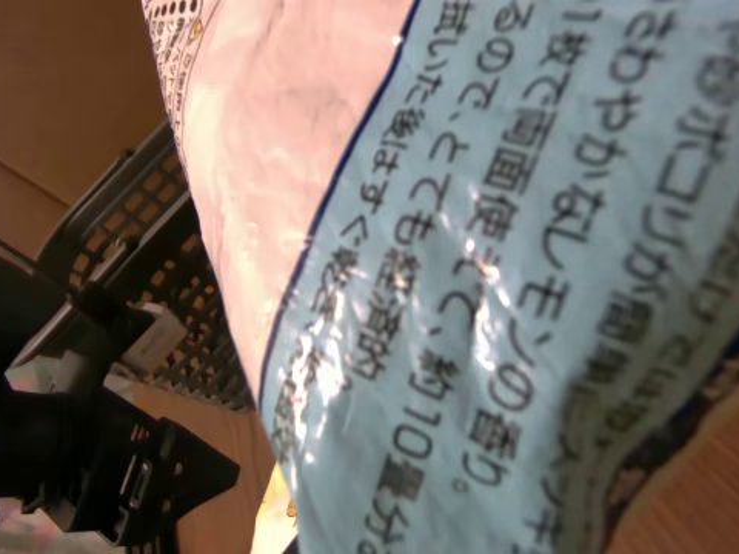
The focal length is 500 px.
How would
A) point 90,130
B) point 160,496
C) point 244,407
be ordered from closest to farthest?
1. point 160,496
2. point 244,407
3. point 90,130

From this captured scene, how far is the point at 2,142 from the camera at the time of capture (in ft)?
2.265

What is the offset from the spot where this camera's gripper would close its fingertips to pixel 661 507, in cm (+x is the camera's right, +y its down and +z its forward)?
(19.2, 12.1, 23.0)

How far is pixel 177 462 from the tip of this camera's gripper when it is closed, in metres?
0.240

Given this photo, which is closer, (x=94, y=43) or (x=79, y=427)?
(x=79, y=427)

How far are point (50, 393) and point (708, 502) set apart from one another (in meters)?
0.412

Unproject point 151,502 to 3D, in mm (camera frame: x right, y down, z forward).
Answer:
(-120, 125, 283)

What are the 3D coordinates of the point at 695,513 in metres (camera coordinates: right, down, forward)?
(0.212, 0.154, 0.312)

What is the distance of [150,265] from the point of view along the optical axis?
1.426ft

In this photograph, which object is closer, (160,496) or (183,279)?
(160,496)

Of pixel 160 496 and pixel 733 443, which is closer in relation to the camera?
pixel 160 496

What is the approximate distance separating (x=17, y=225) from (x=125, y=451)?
61.8 cm

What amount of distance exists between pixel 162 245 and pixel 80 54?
413 mm

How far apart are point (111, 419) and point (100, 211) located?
445 mm

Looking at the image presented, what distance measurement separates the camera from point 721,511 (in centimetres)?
30.3

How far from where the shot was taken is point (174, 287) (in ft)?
1.516

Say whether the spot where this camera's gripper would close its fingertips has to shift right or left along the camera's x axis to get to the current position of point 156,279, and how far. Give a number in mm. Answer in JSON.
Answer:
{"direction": "left", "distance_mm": 195}

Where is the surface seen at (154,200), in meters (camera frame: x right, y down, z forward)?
(-0.283, -0.101, 0.674)

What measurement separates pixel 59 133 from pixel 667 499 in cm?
81.5

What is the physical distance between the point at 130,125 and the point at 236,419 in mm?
445

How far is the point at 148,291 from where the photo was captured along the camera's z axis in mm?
451

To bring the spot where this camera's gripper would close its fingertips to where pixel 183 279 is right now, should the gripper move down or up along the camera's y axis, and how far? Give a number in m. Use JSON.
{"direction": "up", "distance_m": 0.032}

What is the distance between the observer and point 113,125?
72.7cm

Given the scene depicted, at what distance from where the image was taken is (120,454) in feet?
0.931

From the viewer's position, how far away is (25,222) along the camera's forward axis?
74.7 cm

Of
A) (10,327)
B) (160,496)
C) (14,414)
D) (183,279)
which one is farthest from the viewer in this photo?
(183,279)

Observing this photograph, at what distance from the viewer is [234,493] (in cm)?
59.0
